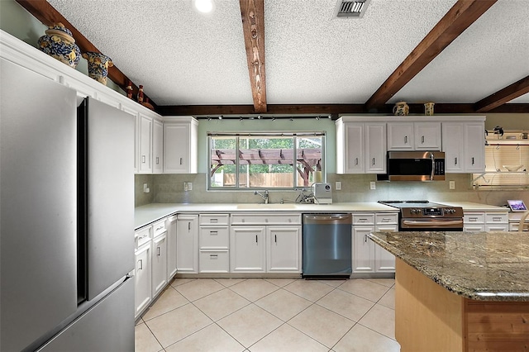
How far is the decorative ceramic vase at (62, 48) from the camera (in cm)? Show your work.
Endpoints: (40, 36), (80, 59)
Actual size ≈ 30.8 cm
Size in the image = √((80 − 40)² + (59 − 36)²) = 46 px
Focal length ≈ 220 px
Depth = focal length × actual size ÷ size in the image = 220 × 30.8 ÷ 46 = 147.3 cm
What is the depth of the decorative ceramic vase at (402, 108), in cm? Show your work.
Endpoints: (393, 108), (409, 108)
Actual size ≈ 23.6 cm
Size in the image = 409 − 393 = 16 px
Depth = focal length × actual size ÷ size in the image = 220 × 23.6 ÷ 16 = 324.5 cm
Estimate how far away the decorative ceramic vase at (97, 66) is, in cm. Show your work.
Endpoints: (82, 54), (113, 65)
Actual size ≈ 28.6 cm
Size in the image = √((113 − 82)² + (65 − 54)²) = 33 px
Depth = focal length × actual size ÷ size in the image = 220 × 28.6 ÷ 33 = 190.7 cm
